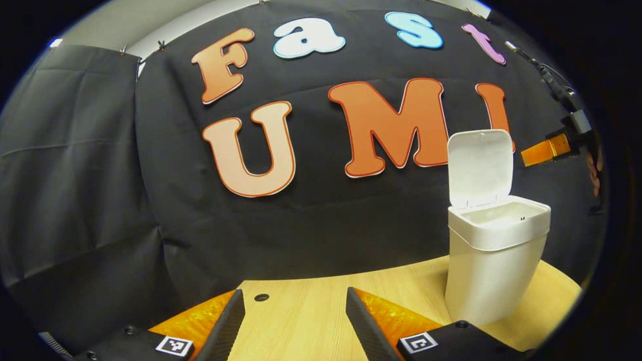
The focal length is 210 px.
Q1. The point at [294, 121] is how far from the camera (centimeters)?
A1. 48.4 centimeters

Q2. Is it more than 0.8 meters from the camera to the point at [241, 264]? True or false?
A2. false

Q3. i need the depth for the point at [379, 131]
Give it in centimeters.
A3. 48.0 centimeters

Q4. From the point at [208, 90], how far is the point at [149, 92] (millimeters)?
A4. 214 millimeters

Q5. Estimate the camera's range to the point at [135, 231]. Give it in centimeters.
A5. 39.4 centimeters

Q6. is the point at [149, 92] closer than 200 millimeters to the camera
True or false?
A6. false

